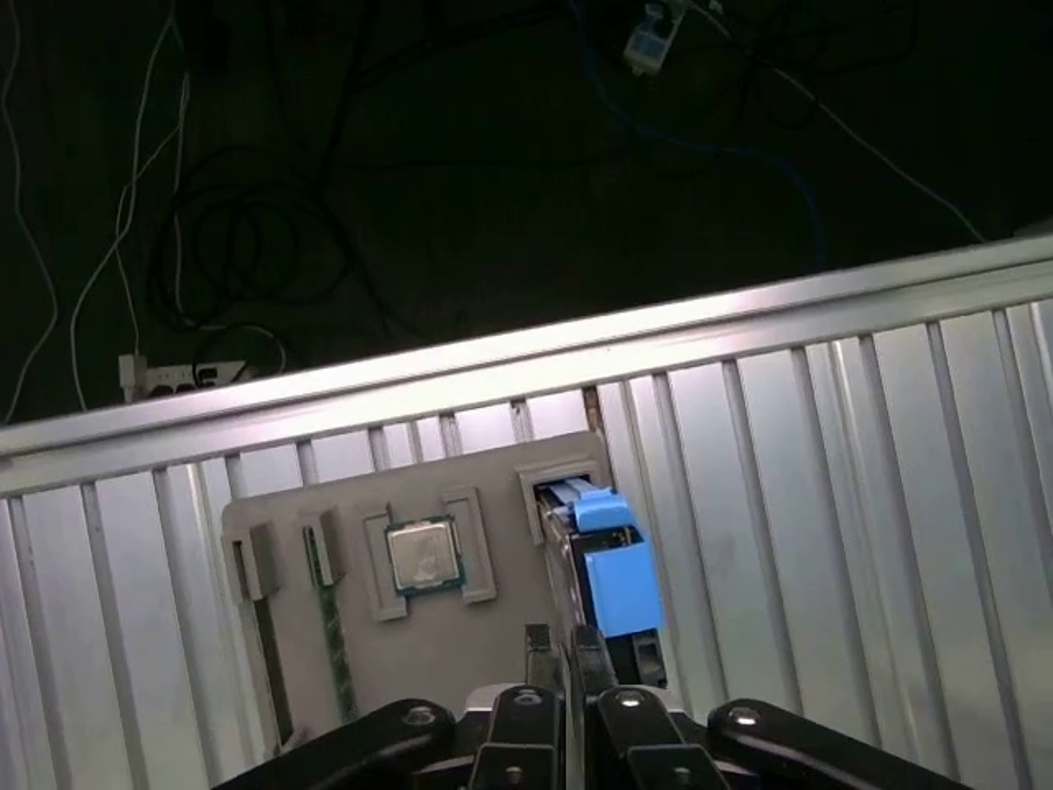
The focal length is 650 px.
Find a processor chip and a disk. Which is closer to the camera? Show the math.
Processor chip: at (423, 555), depth ~ 33.4 cm
Disk: at (621, 580), depth ~ 19.8 cm
Depths: 19.8 < 33.4
Closer to the camera: disk
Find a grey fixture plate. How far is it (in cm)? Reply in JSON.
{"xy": [496, 660], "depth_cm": 34.6}
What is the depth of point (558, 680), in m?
0.123
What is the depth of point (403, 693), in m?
0.346
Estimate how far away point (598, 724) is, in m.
0.108
